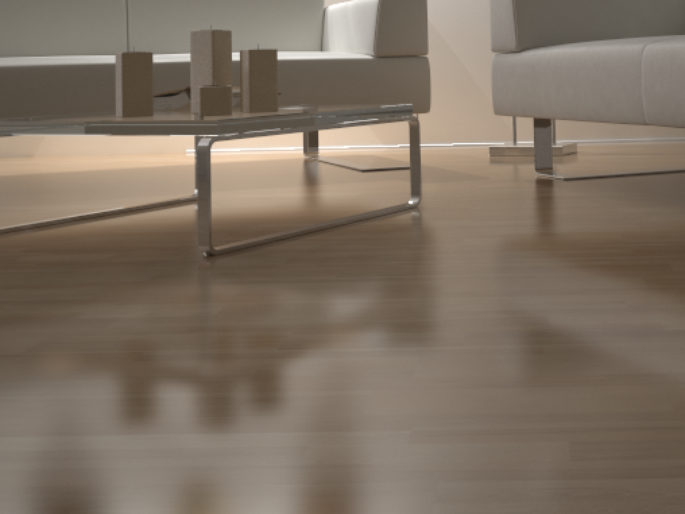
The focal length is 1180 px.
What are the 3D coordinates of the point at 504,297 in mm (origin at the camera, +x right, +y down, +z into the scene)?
(238, 59, 1768)

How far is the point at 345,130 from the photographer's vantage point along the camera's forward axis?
5.05 metres

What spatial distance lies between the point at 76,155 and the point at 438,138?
1548 millimetres

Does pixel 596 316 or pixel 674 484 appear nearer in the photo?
pixel 674 484

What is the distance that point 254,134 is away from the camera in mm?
2355

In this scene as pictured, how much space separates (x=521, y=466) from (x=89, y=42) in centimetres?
333

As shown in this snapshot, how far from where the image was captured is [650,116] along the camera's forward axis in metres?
2.66

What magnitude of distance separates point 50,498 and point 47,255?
138 cm

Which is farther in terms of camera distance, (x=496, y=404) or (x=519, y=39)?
(x=519, y=39)

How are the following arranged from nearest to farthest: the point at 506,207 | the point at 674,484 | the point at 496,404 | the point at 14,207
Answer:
the point at 674,484
the point at 496,404
the point at 506,207
the point at 14,207

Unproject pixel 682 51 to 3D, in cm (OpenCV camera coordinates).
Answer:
(74, -43, 250)

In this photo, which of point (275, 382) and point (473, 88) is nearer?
point (275, 382)

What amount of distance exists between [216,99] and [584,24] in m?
1.37

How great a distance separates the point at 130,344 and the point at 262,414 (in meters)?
0.39

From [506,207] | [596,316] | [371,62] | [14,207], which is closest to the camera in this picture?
[596,316]

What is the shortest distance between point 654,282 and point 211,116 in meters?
1.02

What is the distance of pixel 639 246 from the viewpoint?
217 centimetres

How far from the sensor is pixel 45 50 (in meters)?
4.05

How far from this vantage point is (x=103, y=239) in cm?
257

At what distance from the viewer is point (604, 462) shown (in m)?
1.05

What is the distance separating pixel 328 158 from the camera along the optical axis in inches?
176

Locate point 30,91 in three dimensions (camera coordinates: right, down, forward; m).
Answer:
(-0.89, -0.48, 3.48)

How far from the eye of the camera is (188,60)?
3.61 meters
